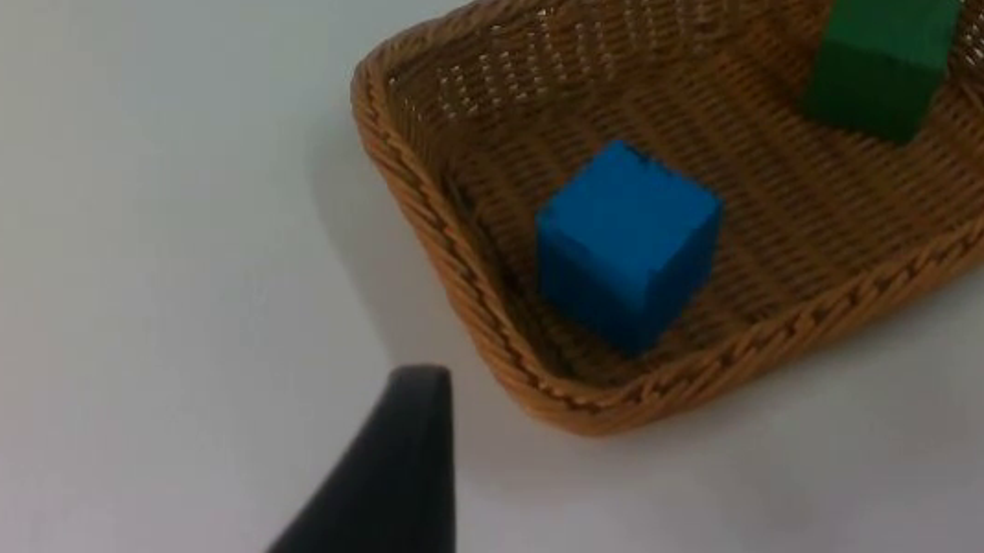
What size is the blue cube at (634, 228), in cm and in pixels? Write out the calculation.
Real span ≈ 6.7 cm
Edge pixels: (574, 319), (672, 172)
Span in the image = √((672 − 574)² + (319 − 172)²) = 177 px
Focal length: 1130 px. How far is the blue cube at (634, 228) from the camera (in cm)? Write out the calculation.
Depth = focal length × real span / span in the image = 1130 × 6.7 / 177 = 42.8 cm
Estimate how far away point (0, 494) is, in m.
0.405
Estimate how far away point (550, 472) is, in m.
0.407
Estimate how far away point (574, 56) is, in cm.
49.7
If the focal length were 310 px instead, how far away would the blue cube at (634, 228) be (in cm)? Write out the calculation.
Depth = focal length × real span / span in the image = 310 × 6.7 / 177 = 11.7 cm
